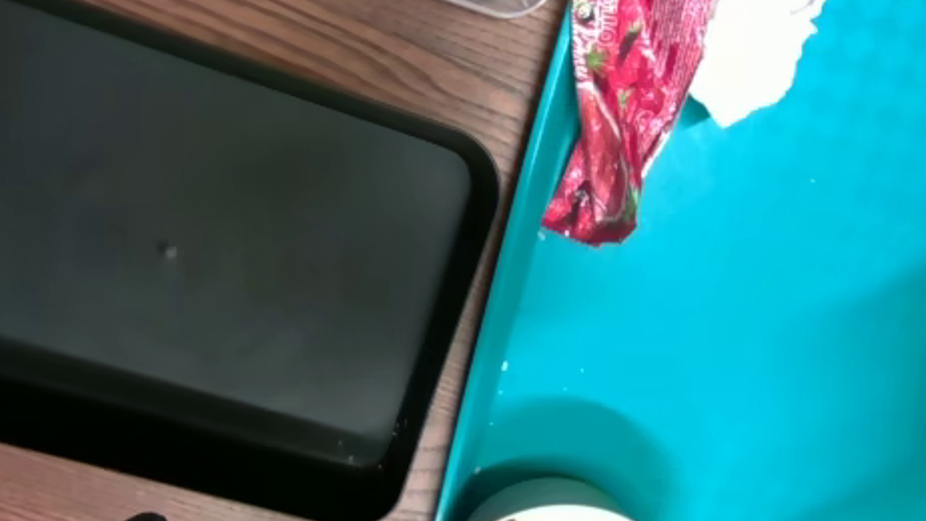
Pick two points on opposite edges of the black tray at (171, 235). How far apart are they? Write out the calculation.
True span ≈ 19.3 cm
Opposite edges: (78, 460), (183, 40)
Span in pixels = √((183 - 78)² + (460 - 40)²) = 433 px
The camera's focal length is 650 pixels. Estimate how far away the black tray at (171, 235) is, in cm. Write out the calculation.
Depth = focal length · true span / span in pixels = 650 · 19.3 / 433 = 29.0 cm
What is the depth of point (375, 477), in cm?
33.5
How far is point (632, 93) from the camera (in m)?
0.264
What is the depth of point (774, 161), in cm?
30.3
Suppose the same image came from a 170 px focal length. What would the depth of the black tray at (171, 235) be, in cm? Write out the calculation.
Depth = focal length · true span / span in pixels = 170 · 19.3 / 433 = 7.6 cm
